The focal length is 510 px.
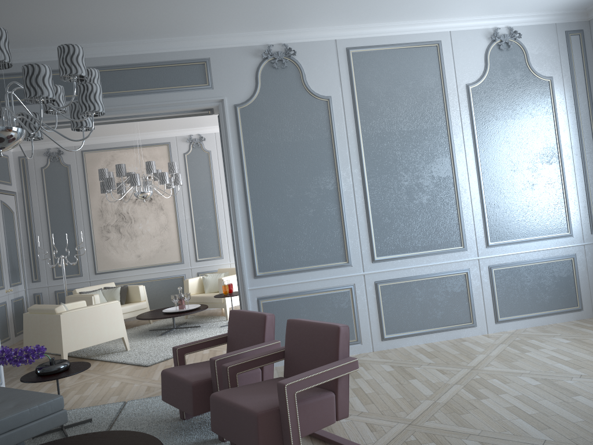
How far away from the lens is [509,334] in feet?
14.3

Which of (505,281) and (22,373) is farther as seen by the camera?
(22,373)

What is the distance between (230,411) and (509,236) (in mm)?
3120

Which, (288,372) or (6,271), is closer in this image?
(288,372)

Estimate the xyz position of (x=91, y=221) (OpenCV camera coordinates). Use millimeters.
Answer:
(-3017, 119, 7568)

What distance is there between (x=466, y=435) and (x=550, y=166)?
114 inches

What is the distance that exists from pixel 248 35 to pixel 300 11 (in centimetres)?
53

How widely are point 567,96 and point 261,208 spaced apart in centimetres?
293

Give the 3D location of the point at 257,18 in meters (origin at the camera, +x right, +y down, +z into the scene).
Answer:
(-0.30, -1.49, 3.94)

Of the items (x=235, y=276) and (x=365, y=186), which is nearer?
(x=365, y=186)

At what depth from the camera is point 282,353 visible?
285cm

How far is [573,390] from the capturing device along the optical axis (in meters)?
2.97

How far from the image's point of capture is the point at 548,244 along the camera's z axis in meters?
4.55

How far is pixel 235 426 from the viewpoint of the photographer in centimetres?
235

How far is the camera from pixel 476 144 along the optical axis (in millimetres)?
4479

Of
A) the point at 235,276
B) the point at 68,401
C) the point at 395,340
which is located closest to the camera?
the point at 68,401

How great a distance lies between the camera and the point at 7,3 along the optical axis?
128 inches

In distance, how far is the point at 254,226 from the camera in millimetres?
4230

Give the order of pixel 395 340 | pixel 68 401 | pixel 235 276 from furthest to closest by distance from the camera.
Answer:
pixel 235 276
pixel 395 340
pixel 68 401

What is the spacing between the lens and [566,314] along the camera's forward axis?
455 cm

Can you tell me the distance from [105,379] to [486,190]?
370 centimetres

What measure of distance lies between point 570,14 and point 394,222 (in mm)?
2486

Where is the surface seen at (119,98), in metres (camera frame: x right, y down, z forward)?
(-1.43, -0.92, 4.13)
